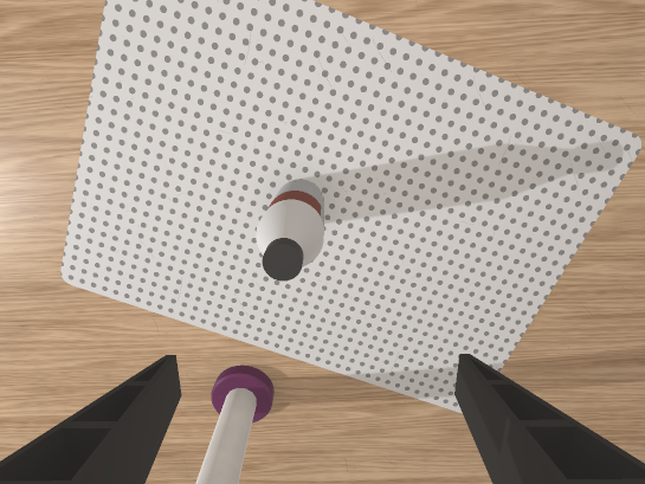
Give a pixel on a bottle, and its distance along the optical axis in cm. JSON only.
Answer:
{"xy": [291, 230], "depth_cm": 28.2}

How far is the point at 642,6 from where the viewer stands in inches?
14.37

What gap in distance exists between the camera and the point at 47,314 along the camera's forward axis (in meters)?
0.498

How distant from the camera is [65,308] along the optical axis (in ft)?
1.621

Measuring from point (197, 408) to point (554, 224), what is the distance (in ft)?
1.859

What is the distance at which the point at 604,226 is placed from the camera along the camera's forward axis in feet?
1.465

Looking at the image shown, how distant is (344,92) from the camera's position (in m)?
0.395

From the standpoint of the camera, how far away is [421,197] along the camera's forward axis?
43.6 cm

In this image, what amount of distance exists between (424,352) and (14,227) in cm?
57.7

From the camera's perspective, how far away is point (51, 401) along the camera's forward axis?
1.803ft

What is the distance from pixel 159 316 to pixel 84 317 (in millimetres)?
107

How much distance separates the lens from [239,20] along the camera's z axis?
14.62 inches

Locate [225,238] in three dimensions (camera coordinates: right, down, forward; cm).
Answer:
(-12.6, -0.5, 45.6)

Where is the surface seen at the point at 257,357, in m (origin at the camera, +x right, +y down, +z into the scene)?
(-0.094, 0.167, 0.518)

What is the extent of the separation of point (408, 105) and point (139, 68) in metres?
0.310
